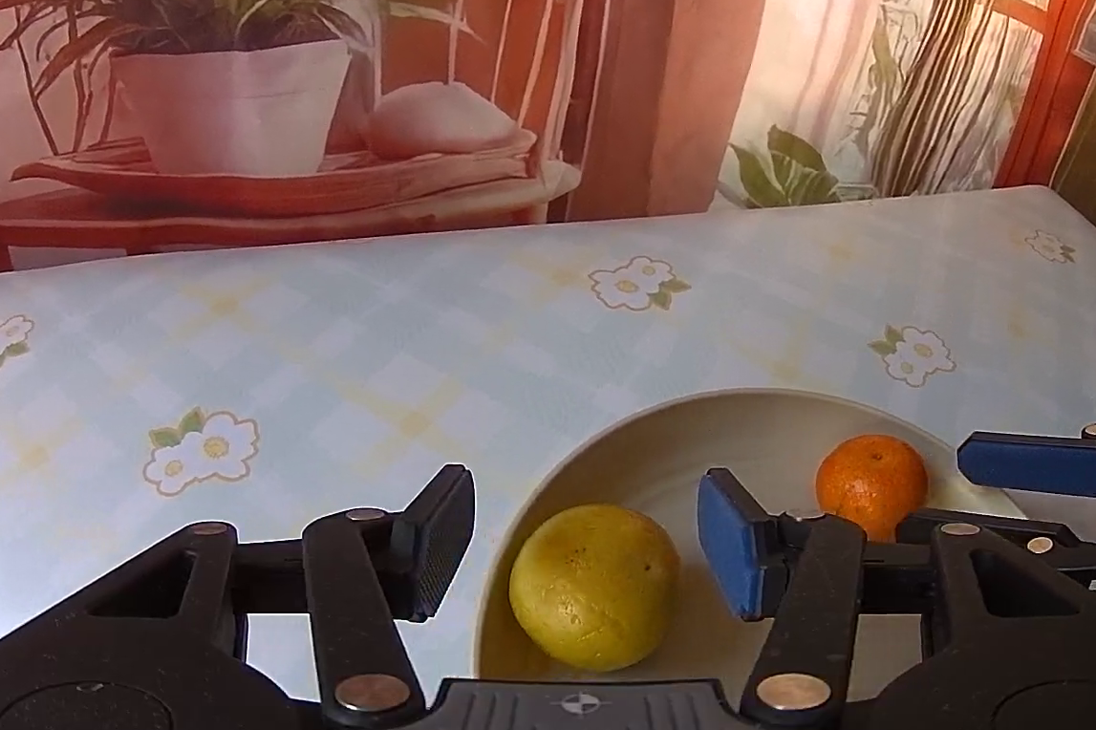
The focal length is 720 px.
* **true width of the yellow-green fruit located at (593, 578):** 4.3 centimeters
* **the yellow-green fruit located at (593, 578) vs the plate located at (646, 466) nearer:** The yellow-green fruit
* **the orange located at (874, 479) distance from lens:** 21.4 centimeters
